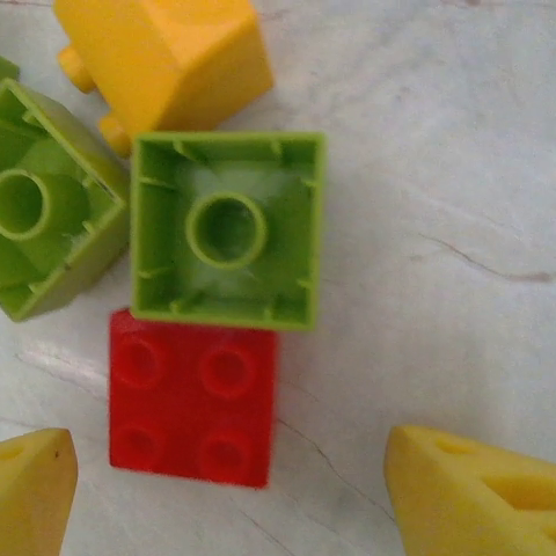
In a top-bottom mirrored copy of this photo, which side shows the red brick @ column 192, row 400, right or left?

left

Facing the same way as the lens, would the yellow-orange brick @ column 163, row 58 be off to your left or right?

left

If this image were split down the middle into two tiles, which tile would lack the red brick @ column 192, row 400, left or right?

right

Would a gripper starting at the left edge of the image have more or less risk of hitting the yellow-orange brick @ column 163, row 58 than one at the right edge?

more

